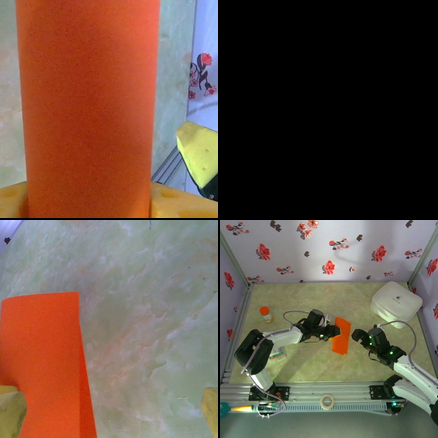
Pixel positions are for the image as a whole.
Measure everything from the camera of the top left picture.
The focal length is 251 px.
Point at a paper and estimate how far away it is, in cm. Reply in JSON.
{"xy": [88, 88], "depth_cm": 5.4}
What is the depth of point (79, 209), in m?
0.061
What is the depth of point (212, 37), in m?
0.557
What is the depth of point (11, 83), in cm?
17.7
